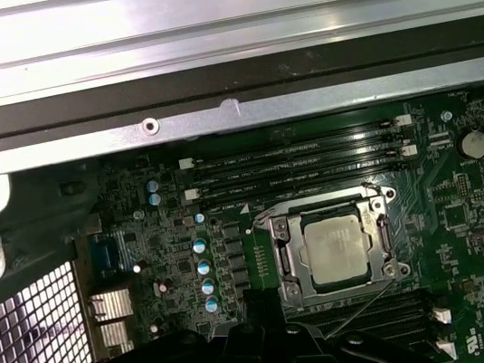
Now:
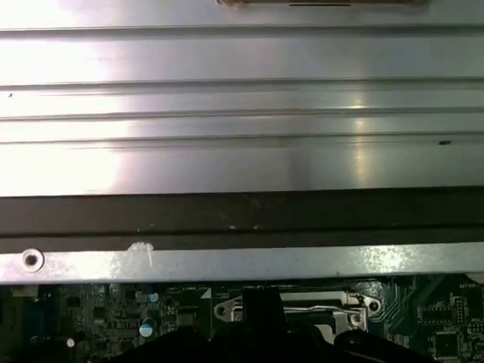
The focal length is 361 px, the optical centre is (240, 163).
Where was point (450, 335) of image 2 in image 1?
[457, 207]
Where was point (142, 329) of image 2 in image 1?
[196, 246]
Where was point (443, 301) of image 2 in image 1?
[448, 180]
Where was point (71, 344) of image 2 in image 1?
[137, 270]
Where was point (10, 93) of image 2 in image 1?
[27, 66]
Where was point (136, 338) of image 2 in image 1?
[190, 257]
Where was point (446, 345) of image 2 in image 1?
[455, 216]
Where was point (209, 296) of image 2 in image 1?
[247, 210]
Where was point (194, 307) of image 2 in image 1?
[235, 222]
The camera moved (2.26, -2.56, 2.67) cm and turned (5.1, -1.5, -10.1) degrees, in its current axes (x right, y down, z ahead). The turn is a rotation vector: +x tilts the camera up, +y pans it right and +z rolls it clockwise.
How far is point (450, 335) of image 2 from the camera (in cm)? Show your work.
Match in image 1: (457, 207)
Lens distortion: small
With the camera's turn undone = (457, 207) rotated by (-5.1, 1.5, 10.1) degrees = (460, 281)
Shift in y = 281 − 335 = -54 px
Pixels from centre = 281 − 163 = 118 px
Depth = (focal length × move down − pixels from centre × move ahead) ÷ shift = (361 × (-2.56) − 118 × 2.67) ÷ (-54) = (-924.16 − 315.06) ÷ (-54) = -1239.22 ÷ (-54) = 22.9 cm
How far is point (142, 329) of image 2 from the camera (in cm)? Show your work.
Match in image 1: (196, 246)
Lens distortion: small
With the camera's turn undone = (196, 246) rotated by (-5.1, 1.5, 10.1) degrees = (188, 272)
Shift in y = 272 − 329 = -57 px
Pixels from centre = 272 − 163 = 109 px
Depth = (focal length × move down − pixels from centre × move ahead) ÷ shift = (361 × (-2.56) − 109 × 2.67) ÷ (-57) = (-924.16 − 291.03) ÷ (-57) = -1215.19 ÷ (-57) = 21.3 cm
